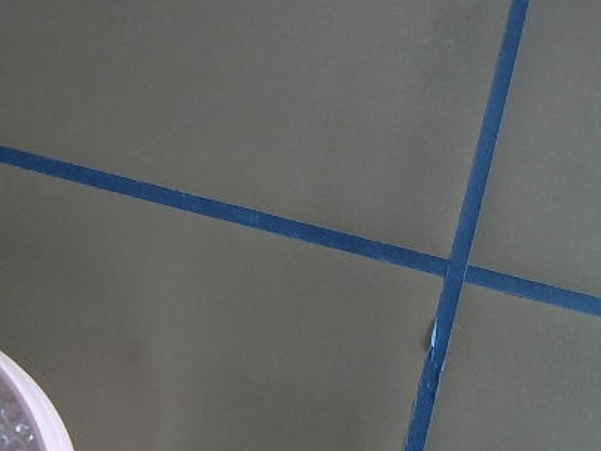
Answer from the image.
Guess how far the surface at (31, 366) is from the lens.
About 39.3 centimetres.
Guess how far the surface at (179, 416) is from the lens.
About 37.9 centimetres.
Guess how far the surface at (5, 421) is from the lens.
About 34.2 centimetres.
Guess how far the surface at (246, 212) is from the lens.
About 40.0 centimetres.
